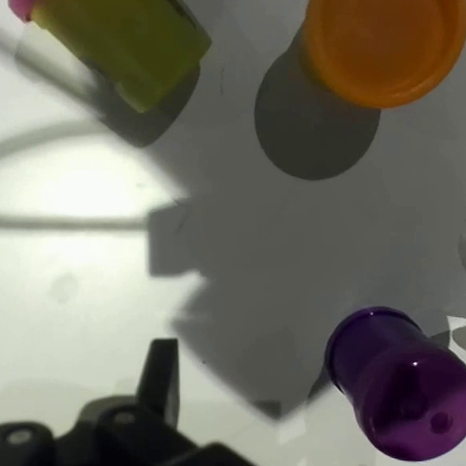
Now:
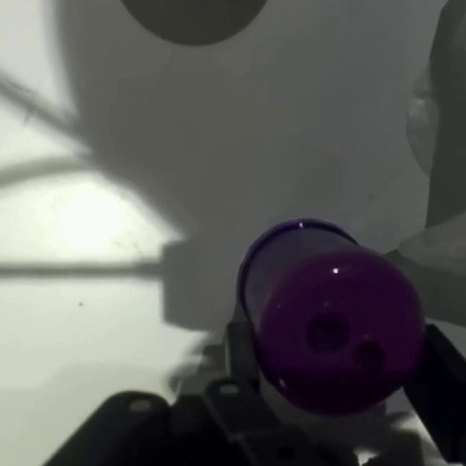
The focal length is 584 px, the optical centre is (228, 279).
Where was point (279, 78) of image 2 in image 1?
[369, 207]
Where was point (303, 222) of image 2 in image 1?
[372, 311]
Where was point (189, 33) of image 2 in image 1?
[307, 172]
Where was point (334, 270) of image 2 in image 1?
[414, 363]
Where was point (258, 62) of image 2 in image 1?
[355, 195]
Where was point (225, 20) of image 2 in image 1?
[335, 165]
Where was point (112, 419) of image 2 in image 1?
on the gripper
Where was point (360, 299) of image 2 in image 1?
[435, 385]
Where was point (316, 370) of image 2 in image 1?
[400, 432]
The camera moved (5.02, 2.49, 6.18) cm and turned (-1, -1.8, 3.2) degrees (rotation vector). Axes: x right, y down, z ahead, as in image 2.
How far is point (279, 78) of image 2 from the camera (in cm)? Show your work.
Same point in image 1: (369, 207)
Lens distortion: small
Corrected for the turn = (369, 207) rotated by (1, 1.8, -3.2) degrees = (384, 188)
Shift in y = 188 - 78 = 110 px
Pixels from centre = 188 - 279 = -91 px
Depth = (focal length * move down - pixels from centre * move ahead) / shift = (584 * 2.49 - (-91) * 6.18) / 110 = (1454.16 - (-562.38)) / 110 = 2016.54 / 110 = 18.3 cm
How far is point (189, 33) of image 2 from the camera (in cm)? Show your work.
Same point in image 1: (307, 172)
Lens distortion: small
Corrected for the turn = (307, 172) rotated by (1, 1.8, -3.2) degrees = (320, 156)
Shift in x = 320 - 189 = 131 px
Pixels from centre = 320 - 228 = 92 px
Depth = (focal length * move right - pixels from centre * move ahead) / shift = (584 * 5.02 - 92 * 6.18) / 131 = (2931.68 - 568.56) / 131 = 2363.12 / 131 = 18.0 cm
